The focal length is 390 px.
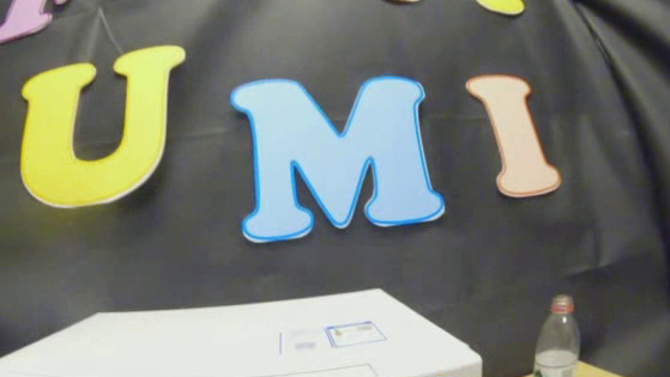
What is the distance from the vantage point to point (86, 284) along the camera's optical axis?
0.53 m

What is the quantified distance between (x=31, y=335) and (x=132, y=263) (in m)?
0.27

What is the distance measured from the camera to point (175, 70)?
65.6cm

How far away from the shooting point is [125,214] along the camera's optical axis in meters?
0.57

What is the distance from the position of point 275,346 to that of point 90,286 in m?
0.43

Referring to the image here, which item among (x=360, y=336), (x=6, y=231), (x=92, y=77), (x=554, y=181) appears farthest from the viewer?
(x=554, y=181)

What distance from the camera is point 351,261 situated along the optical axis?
63.4cm

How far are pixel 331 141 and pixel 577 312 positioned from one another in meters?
0.66

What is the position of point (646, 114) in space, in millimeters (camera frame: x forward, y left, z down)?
(808, -885, -270)

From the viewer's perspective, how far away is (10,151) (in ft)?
1.75

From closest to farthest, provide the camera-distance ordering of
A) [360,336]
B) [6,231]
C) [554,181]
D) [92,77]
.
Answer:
[360,336] < [6,231] < [92,77] < [554,181]

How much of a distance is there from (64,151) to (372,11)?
2.356 feet

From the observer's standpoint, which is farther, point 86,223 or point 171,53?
point 171,53

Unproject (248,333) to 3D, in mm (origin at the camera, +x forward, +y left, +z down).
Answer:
(342, 84, 159)

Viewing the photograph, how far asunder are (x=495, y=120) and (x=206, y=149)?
592 mm

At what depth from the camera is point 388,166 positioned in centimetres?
68.8

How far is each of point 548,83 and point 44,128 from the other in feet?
3.75

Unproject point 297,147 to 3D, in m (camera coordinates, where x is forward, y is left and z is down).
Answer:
(0.659, 0.064, -0.081)

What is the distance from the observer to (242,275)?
595 mm

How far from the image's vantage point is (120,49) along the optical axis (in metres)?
0.65

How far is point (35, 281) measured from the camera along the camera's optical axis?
499 millimetres

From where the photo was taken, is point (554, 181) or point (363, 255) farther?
point (554, 181)

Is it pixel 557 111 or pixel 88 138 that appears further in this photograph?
pixel 557 111
